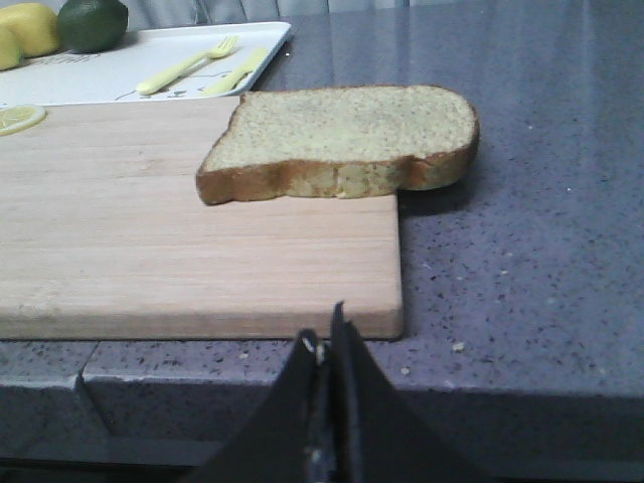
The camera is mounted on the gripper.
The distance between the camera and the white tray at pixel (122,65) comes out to twenty-two inches.
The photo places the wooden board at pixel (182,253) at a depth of nine inches.
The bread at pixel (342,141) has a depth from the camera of ten inches.
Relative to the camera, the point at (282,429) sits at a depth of three inches.
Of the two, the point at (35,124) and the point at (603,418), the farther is the point at (35,124).
